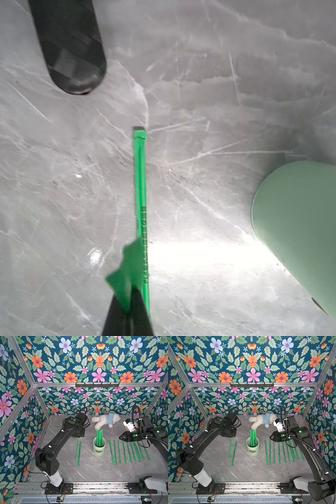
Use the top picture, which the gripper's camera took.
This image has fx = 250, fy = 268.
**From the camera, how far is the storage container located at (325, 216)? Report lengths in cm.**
18.7cm

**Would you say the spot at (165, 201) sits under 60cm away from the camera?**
Yes

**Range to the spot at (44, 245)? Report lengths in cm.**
28.4cm

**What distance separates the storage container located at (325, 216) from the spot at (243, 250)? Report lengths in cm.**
12.6cm

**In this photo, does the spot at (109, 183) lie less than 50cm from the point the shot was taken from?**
Yes

